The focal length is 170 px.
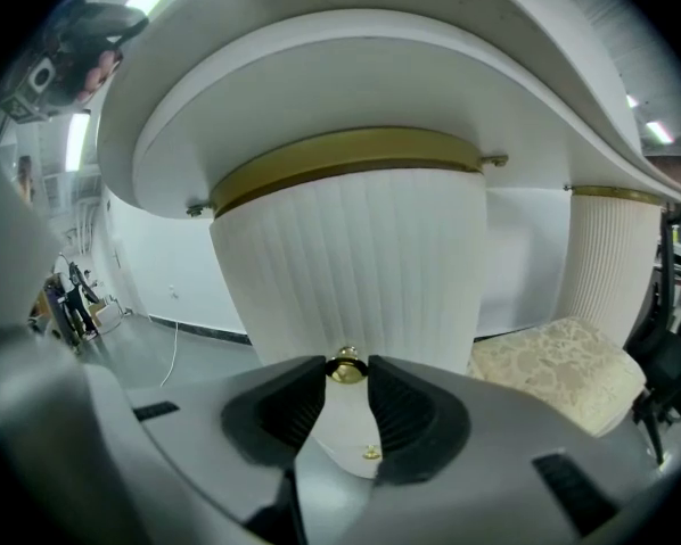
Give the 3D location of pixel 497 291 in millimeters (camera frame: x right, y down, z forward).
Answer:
(679, 85, 588)

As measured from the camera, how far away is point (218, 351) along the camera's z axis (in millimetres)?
1008

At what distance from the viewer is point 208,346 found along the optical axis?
1042mm

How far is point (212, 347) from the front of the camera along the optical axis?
1034 millimetres

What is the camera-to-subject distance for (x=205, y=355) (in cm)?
95.9

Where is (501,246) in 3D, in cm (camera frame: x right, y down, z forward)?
(63.1, -10.2, 52.0)

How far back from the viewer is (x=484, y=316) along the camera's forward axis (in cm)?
64.0

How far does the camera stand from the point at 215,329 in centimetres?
107.1

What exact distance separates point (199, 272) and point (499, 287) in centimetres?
161.6

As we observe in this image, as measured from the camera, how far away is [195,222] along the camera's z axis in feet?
2.63

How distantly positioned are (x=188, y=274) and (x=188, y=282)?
0.233ft

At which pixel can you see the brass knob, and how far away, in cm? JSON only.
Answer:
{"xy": [346, 369], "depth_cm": 10.7}

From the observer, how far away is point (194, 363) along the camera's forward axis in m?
0.88
